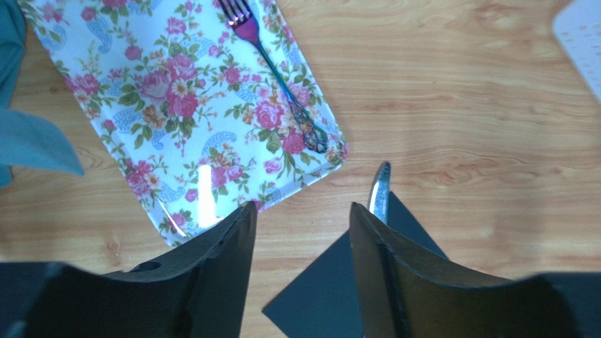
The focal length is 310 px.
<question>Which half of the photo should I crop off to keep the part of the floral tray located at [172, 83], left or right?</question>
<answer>right</answer>
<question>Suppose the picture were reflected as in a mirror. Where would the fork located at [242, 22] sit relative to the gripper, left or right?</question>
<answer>right</answer>
